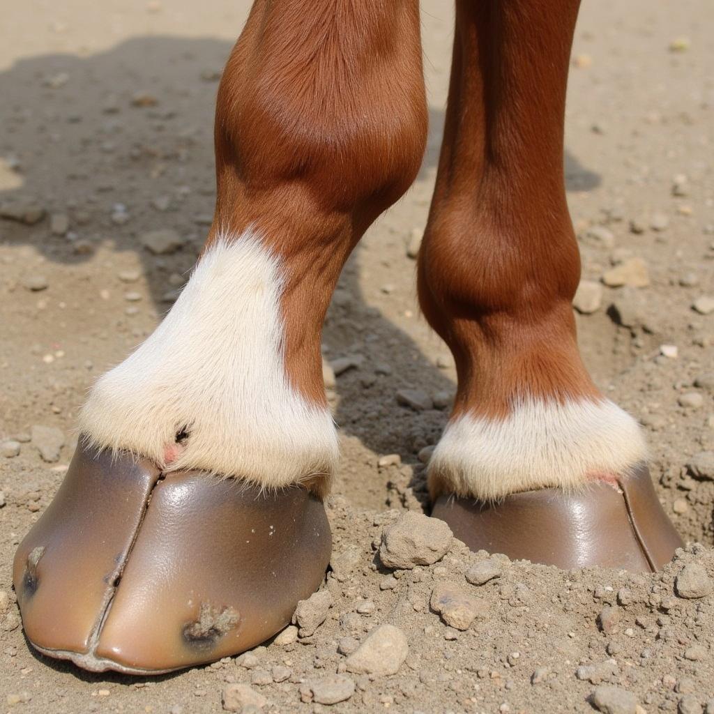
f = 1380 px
spatial distance point (98, 429) to the pebble at pixel (414, 541) (metres): 0.134
farther from camera (point (673, 466) vs the pebble at pixel (414, 541)): point (673, 466)
depth to point (98, 429) (metres): 0.530
point (505, 45) range from camera (metres): 0.581
point (318, 65) camera distance (metres): 0.517
